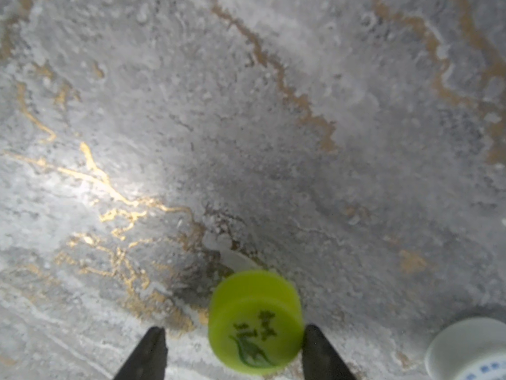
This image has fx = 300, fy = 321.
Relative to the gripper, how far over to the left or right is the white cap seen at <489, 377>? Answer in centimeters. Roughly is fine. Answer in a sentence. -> Compared with the fingertips, the white cap seen at <489, 377> sits off to the side by 8 cm right.
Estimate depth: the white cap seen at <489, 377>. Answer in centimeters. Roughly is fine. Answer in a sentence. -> The white cap seen at <489, 377> sits 9 cm from the camera.
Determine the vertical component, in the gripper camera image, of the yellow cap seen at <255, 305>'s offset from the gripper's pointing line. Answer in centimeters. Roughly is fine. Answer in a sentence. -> In end-effector coordinates, the vertical delta from the gripper's pointing axis to the yellow cap seen at <255, 305> is 2 cm up.
